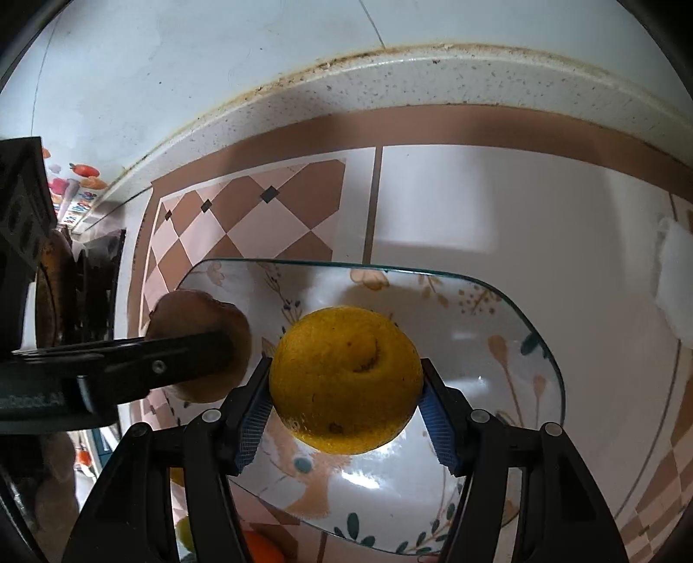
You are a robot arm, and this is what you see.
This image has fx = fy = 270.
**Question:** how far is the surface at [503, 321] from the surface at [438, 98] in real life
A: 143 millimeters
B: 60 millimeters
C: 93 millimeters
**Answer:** A

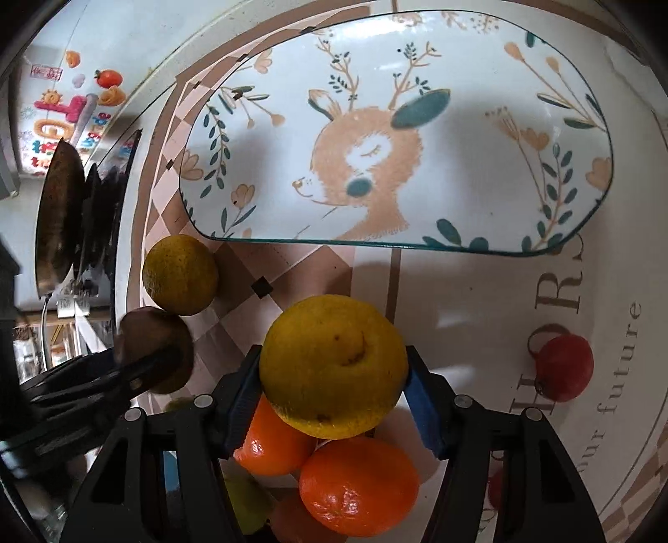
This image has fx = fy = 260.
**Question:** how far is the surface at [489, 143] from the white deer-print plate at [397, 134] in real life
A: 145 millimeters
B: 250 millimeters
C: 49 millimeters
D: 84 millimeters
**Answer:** C

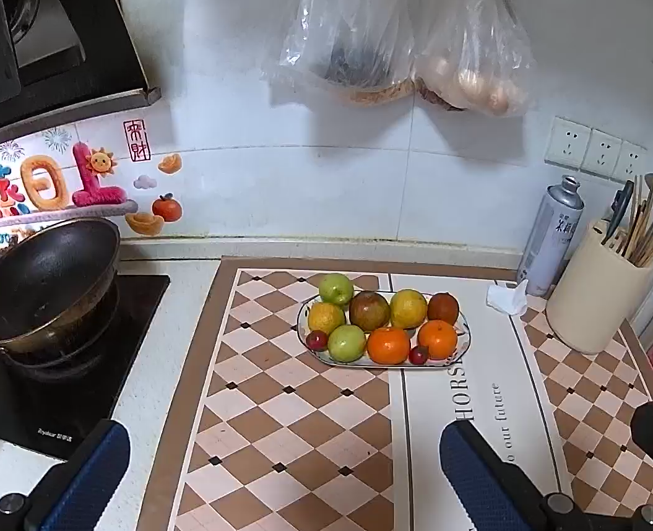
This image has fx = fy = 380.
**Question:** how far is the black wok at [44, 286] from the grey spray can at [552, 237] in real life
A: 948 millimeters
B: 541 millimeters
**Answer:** A

